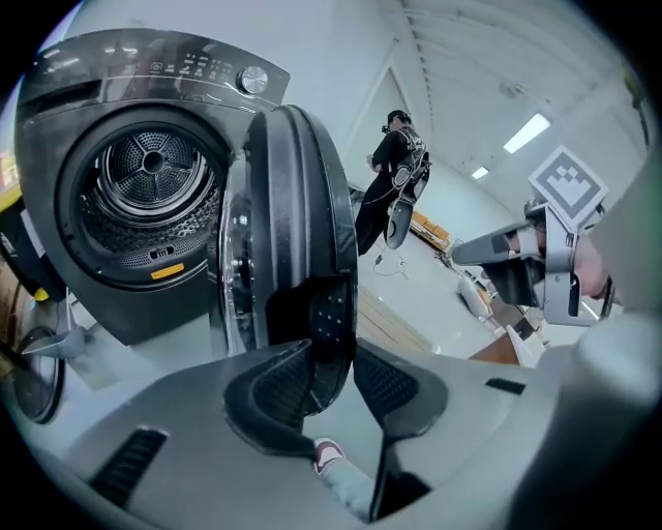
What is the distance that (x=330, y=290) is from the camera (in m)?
0.10

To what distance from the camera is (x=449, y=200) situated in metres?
4.14

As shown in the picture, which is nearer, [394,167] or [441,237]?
[394,167]

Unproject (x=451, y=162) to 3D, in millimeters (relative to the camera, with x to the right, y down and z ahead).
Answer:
(3650, -3122, 3522)

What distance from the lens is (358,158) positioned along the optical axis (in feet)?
6.87

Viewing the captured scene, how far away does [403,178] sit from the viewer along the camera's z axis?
107.1 cm

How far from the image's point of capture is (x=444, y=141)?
2.98 metres

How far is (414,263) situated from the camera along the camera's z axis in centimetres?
293.2

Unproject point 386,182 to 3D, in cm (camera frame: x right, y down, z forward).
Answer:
(46.0, -68.5, 117.5)

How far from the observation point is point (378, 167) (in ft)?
3.73

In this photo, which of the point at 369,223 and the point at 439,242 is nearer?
the point at 369,223

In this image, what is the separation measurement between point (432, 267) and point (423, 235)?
72.56 inches

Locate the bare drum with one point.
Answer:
(156, 171)

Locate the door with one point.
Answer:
(301,208)

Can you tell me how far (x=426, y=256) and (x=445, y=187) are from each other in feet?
8.28

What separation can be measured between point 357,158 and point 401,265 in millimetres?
1874

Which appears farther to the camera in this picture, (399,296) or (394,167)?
(399,296)

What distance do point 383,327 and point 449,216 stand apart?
5222 millimetres

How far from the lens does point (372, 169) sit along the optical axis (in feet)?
3.82
